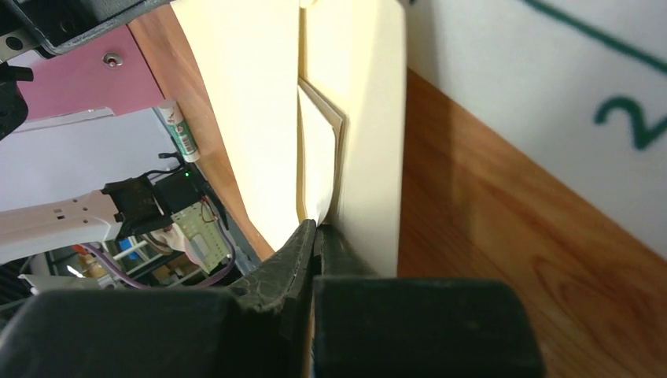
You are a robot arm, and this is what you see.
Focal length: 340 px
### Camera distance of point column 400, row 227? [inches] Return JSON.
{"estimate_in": 3.8}

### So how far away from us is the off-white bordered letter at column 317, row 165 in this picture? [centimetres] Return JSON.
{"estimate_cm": 11.2}

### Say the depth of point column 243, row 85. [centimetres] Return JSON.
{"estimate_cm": 14.6}

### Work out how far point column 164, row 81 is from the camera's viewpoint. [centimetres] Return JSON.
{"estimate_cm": 37.7}

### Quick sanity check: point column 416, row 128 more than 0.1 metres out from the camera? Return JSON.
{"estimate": false}

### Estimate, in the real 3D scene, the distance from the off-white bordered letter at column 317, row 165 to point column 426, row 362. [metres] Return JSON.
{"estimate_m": 0.087}

